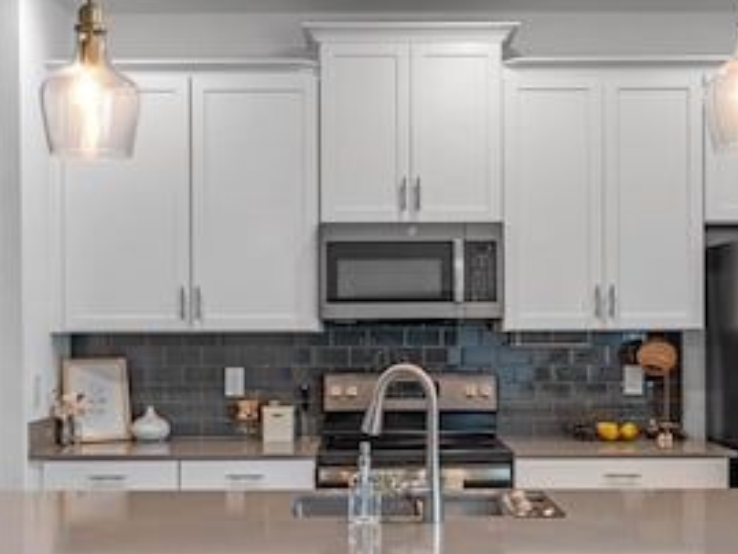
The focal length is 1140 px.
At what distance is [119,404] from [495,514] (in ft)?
7.20

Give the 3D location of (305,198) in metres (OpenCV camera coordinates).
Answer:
(-0.25, -0.31, 4.56)

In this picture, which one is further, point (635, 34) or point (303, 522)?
point (635, 34)

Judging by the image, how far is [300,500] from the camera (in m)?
3.02

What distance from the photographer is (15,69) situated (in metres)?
4.23

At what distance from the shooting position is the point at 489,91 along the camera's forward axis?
14.9 ft

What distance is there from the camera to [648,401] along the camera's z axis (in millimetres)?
4843

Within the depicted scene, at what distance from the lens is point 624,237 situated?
14.9 ft

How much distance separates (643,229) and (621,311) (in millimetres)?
339

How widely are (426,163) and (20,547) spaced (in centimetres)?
253

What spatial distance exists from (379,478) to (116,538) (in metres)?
0.99

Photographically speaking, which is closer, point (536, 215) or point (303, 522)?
point (303, 522)

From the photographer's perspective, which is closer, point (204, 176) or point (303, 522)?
point (303, 522)

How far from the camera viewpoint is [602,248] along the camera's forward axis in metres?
4.54

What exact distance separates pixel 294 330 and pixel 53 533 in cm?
209

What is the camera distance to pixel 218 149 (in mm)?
4570

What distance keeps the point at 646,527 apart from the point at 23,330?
2.53 metres

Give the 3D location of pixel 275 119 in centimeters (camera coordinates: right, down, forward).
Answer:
(-37, -62, 457)

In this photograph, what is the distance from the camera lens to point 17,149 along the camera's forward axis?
423 cm

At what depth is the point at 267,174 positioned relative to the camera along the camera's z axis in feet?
15.0

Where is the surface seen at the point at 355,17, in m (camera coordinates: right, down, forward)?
(-0.06, -1.08, 4.82)
